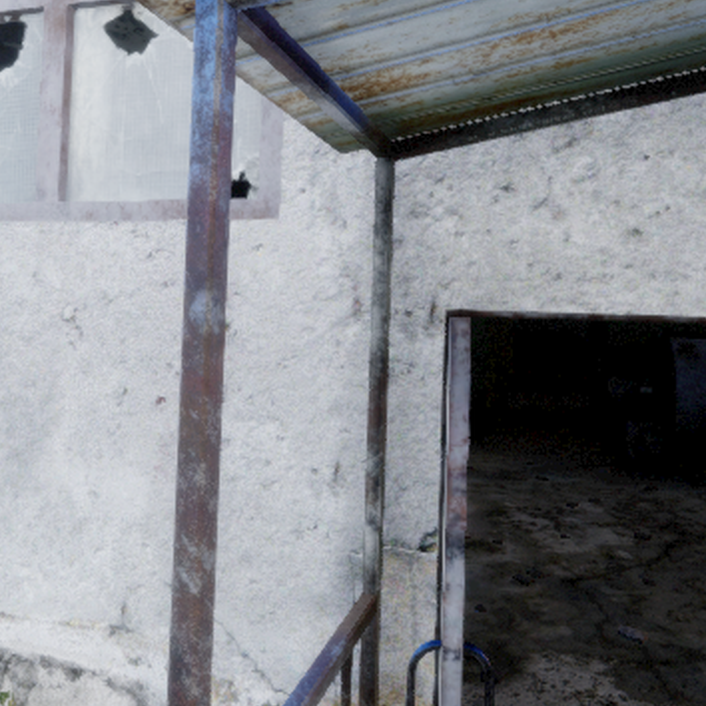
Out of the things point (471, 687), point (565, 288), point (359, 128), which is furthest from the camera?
point (471, 687)

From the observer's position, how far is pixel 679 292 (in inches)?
97.1

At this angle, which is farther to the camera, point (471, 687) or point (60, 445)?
point (471, 687)

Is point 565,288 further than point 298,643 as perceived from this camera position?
No

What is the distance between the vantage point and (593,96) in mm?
2400

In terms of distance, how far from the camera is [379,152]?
2595 millimetres

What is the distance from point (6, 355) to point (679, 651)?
4.52m

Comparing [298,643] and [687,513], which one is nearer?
[298,643]

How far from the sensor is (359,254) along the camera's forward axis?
288cm

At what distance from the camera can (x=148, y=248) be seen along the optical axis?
322 cm

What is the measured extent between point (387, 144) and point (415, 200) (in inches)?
11.4

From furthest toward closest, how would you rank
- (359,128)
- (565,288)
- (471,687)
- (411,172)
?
(471,687) → (411,172) → (565,288) → (359,128)

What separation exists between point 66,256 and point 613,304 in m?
2.70

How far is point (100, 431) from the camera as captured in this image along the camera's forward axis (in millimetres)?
3358

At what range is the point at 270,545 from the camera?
10.1ft

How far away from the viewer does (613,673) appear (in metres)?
4.05

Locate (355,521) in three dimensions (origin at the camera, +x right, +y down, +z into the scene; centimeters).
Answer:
(2, 74, 295)

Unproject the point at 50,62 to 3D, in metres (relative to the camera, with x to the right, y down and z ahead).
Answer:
(-1.62, -1.57, 3.40)

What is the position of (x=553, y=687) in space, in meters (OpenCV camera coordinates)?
(1.20, 1.95, 3.91)

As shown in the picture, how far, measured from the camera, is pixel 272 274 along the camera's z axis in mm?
3018

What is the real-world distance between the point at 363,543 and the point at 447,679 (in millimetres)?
1169

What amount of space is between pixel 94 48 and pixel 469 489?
33.7 ft

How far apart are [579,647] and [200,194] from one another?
4.19 metres
